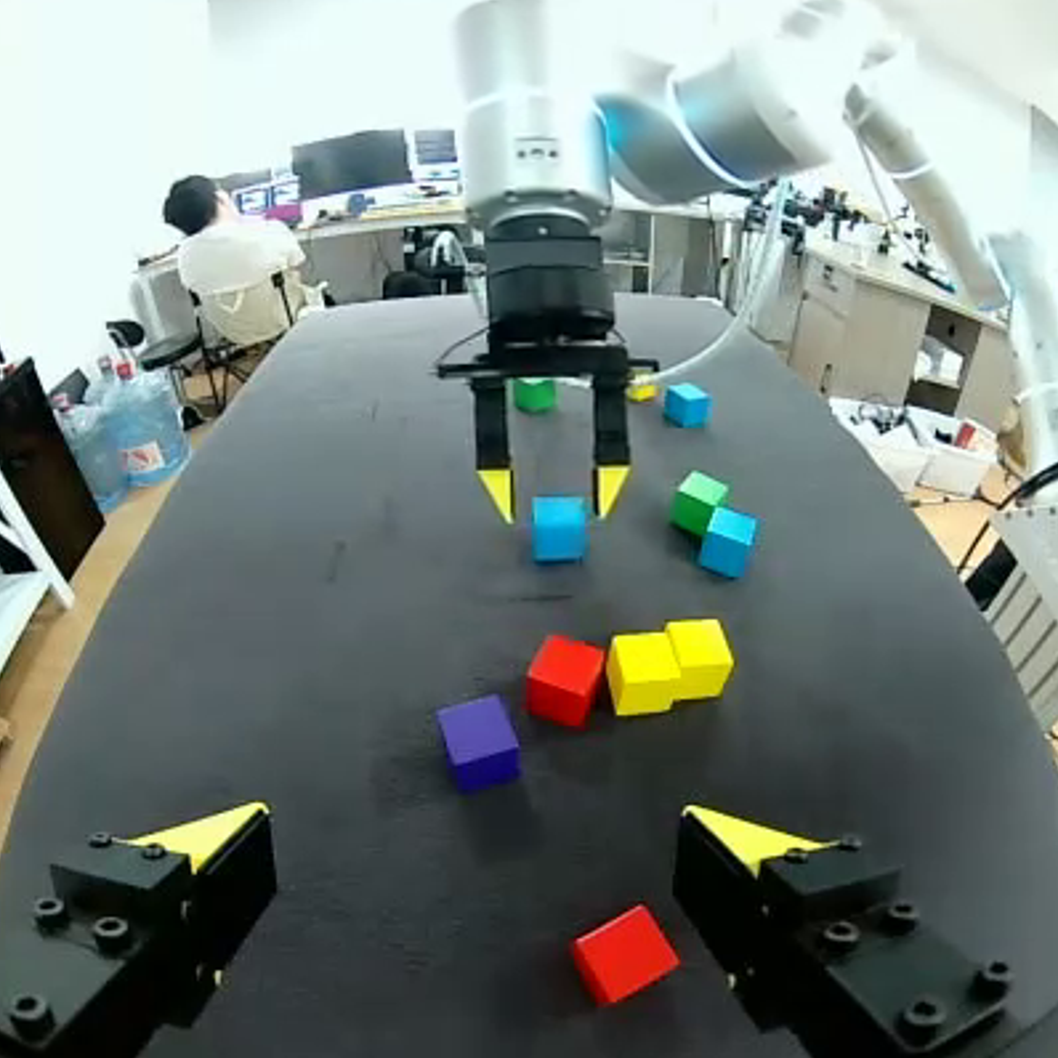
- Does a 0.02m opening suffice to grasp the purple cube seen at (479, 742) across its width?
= No
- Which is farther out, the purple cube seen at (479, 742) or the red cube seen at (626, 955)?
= purple cube
